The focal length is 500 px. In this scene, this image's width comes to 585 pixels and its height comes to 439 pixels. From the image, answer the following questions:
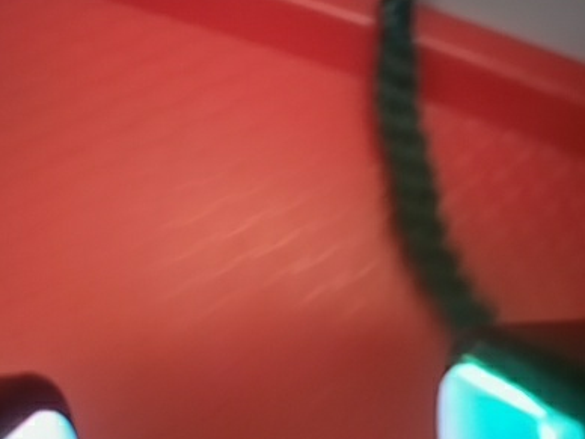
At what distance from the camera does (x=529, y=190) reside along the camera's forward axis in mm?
137

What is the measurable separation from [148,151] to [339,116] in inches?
2.11

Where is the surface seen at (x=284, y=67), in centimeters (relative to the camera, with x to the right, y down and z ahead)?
(-0.2, -4.3, 14.0)

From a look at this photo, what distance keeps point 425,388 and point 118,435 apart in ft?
0.265

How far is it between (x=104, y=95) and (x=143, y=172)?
25mm

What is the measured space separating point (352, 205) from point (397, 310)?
0.098 ft

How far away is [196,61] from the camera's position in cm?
13.9

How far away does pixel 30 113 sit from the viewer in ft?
0.444

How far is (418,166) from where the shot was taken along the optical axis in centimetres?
13.3

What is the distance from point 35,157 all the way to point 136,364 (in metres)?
0.064

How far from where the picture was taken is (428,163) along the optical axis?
0.134m

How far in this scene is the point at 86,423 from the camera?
0.124 meters

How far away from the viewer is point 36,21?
13.9 centimetres

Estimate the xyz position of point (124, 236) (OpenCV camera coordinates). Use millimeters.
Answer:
(-45, 4, 132)

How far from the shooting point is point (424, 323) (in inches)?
5.19

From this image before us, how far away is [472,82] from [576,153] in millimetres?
36

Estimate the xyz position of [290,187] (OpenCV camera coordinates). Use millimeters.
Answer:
(-1, -9, 135)

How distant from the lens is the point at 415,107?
0.133 metres
